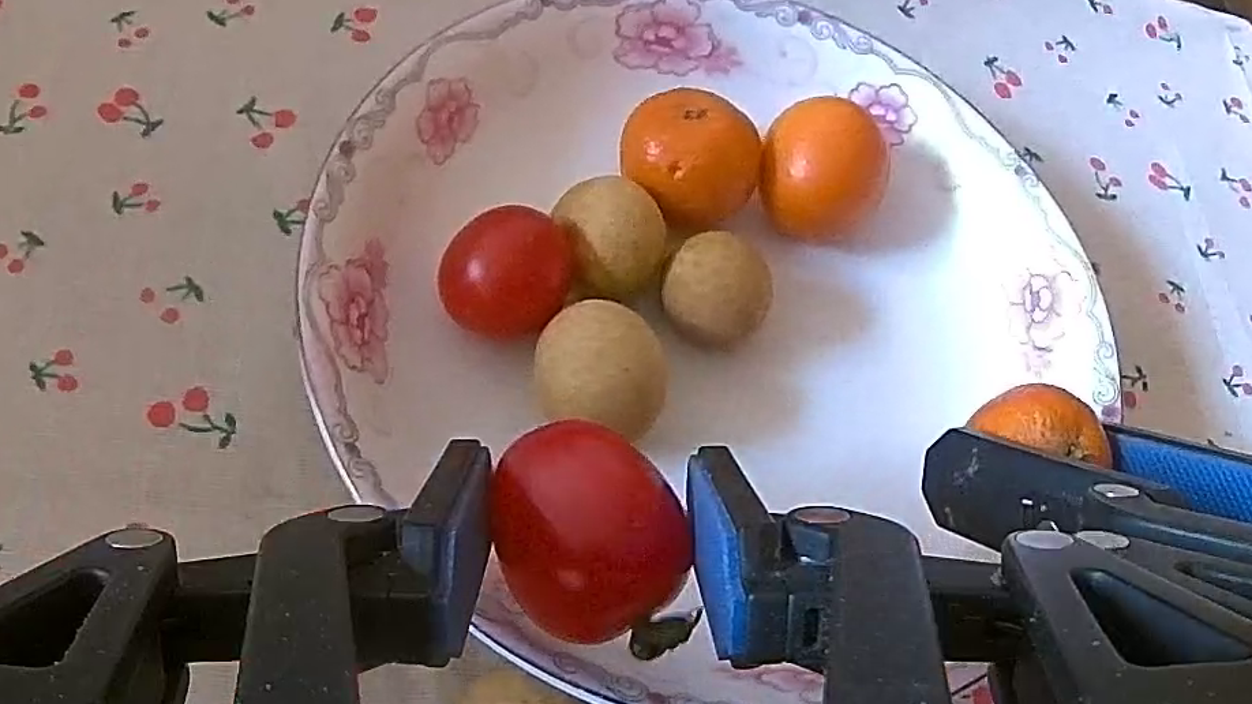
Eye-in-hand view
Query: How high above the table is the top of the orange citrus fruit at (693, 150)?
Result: 3.0cm.
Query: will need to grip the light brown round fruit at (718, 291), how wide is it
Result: 2.4cm.
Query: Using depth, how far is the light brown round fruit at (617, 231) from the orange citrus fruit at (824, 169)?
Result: 5.3cm.
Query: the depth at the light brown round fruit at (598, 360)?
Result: 19.9cm.
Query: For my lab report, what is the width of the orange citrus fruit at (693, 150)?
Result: 3.3cm.
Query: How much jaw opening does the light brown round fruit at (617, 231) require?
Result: 2.1cm.
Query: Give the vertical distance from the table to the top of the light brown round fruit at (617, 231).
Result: 2.5cm.
